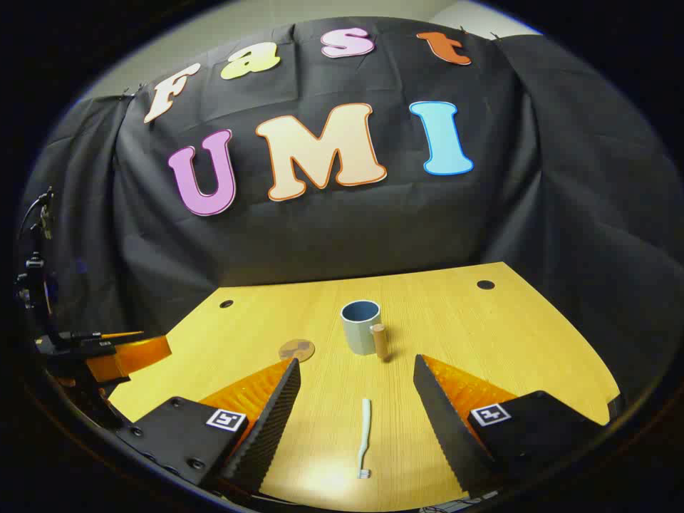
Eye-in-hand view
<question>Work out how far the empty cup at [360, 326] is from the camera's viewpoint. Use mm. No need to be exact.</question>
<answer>395 millimeters</answer>
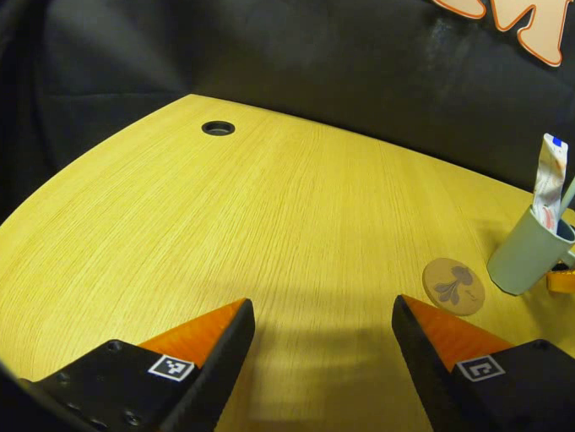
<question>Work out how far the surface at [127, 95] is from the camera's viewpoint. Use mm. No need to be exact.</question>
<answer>459 millimeters</answer>
